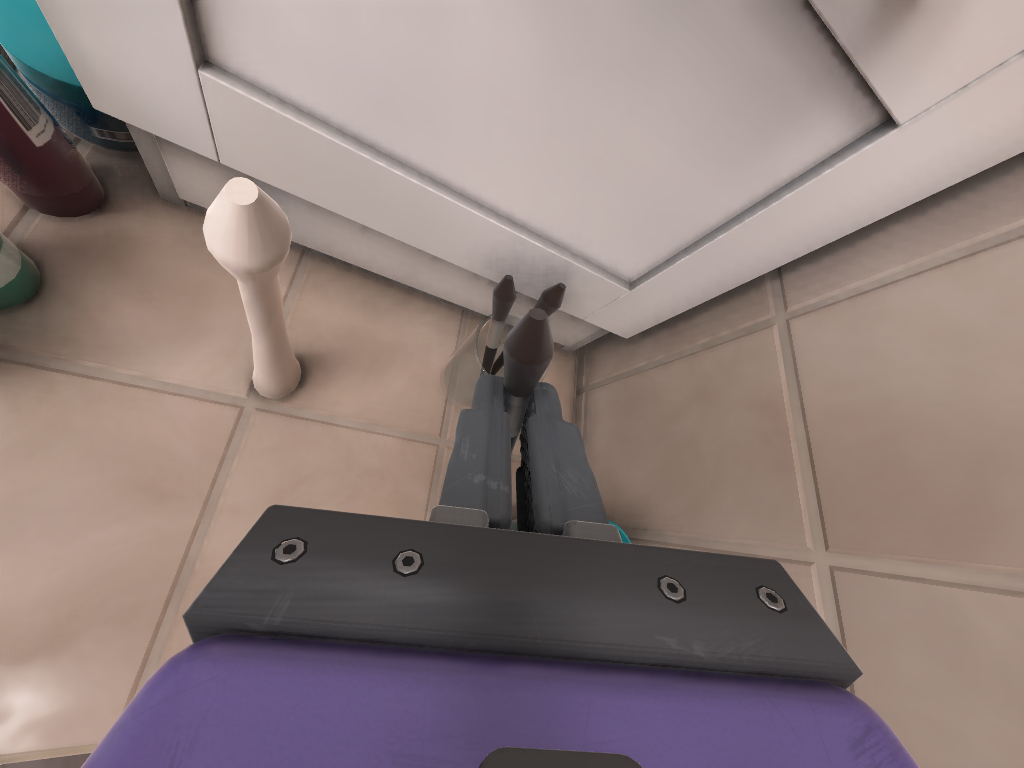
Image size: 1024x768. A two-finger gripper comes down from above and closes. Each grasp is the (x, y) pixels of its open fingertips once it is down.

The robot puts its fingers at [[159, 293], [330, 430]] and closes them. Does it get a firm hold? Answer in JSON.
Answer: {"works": false, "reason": "misses"}

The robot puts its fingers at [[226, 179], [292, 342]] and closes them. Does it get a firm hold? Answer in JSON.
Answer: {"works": true}

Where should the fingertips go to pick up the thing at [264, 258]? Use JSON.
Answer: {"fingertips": [[199, 281], [307, 236]]}

